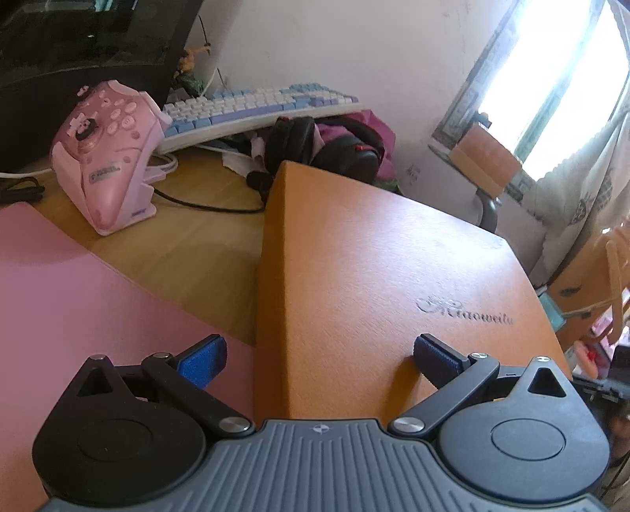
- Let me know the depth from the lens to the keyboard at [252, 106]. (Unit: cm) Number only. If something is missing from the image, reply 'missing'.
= 37.1
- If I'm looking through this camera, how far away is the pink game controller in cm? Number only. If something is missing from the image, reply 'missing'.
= 14.8
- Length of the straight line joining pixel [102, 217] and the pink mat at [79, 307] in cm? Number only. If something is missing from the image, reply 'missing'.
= 6.5
